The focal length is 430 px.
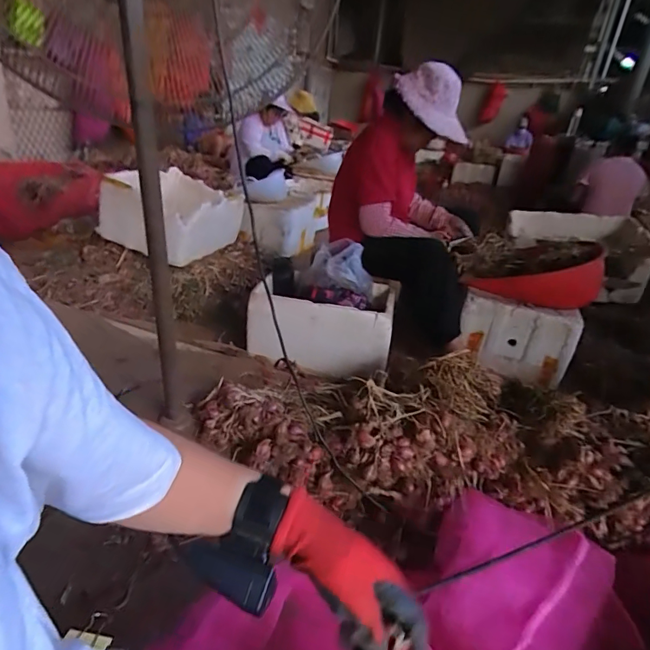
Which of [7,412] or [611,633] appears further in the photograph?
[611,633]

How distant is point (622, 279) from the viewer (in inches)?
83.95

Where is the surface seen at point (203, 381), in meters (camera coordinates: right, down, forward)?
(-0.406, 0.188, 1.439)

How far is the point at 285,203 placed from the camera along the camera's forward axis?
2562mm

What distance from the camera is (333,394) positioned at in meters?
1.384

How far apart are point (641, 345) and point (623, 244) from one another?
550mm

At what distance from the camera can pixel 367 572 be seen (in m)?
0.348

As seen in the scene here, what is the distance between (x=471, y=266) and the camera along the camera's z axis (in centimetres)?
189.6

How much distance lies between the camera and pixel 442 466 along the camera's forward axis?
95.8cm

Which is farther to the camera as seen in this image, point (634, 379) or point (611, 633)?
point (634, 379)

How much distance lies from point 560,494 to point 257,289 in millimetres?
1035

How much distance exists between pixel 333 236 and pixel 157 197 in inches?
36.16

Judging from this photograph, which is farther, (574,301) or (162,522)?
(574,301)

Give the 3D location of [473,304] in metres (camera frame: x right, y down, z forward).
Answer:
(0.570, -0.080, 1.644)

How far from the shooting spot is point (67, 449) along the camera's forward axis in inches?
8.75

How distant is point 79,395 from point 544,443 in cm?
101.1

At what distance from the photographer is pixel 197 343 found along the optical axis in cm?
162.5

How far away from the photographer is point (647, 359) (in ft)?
5.522

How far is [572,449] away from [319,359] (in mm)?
864

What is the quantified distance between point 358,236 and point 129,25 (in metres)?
1.077

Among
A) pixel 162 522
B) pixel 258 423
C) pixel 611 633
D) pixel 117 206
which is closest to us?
pixel 162 522

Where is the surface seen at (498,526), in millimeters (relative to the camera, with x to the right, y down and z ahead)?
(323, 376, 800)

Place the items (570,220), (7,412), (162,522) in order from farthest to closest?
1. (570,220)
2. (162,522)
3. (7,412)
